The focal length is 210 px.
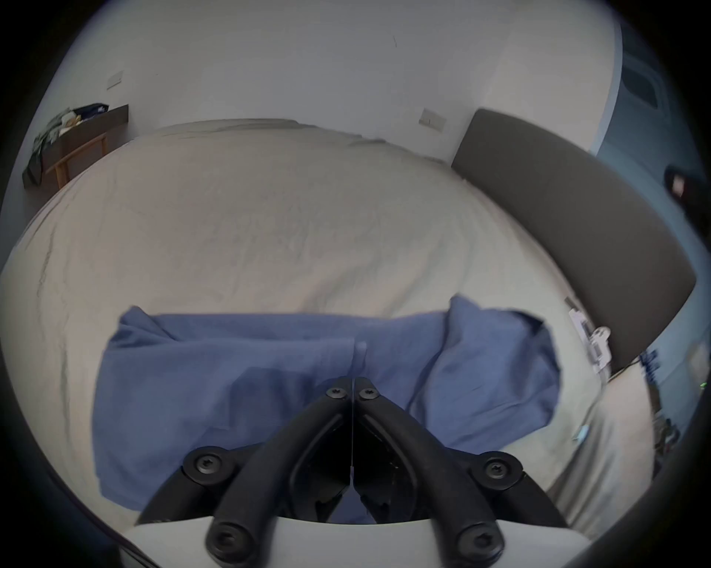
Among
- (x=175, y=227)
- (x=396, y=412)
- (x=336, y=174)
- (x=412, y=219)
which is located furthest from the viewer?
(x=336, y=174)

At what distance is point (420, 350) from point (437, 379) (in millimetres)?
30

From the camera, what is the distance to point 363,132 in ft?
3.398

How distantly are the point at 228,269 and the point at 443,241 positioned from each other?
346mm

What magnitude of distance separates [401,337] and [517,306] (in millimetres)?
285

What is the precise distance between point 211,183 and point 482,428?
51.7 cm

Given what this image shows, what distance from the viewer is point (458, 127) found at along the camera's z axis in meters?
1.018

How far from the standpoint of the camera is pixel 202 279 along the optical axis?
175 millimetres

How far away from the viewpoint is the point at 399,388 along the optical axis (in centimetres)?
15.3

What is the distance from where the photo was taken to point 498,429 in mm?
143

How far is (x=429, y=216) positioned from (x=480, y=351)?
0.323 meters

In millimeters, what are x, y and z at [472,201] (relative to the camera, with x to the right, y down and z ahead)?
(449, -325, 693)

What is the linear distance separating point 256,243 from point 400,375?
8.23 inches

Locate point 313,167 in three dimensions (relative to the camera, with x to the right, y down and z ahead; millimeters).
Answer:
(-99, -280, 442)

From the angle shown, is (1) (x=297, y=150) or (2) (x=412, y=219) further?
(1) (x=297, y=150)

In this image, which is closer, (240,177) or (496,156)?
(240,177)

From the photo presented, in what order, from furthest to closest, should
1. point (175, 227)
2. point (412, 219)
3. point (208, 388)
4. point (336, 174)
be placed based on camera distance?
point (336, 174), point (412, 219), point (175, 227), point (208, 388)

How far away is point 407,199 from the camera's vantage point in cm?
45.5

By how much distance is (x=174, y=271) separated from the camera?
168mm

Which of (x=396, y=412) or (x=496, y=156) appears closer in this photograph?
(x=396, y=412)

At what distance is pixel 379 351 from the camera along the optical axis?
0.166 meters

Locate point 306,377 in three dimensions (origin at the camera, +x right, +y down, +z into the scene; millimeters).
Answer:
(-35, 64, 136)

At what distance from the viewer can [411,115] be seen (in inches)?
38.18
